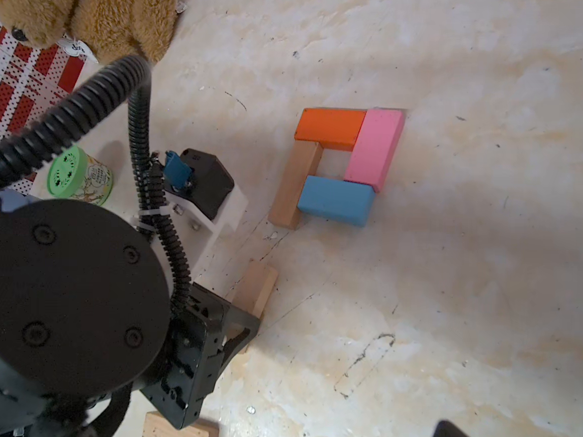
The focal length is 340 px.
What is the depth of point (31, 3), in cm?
37.8
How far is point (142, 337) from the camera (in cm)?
10.8
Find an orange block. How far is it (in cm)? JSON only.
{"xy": [331, 128], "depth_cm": 29.5}
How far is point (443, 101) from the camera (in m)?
0.267
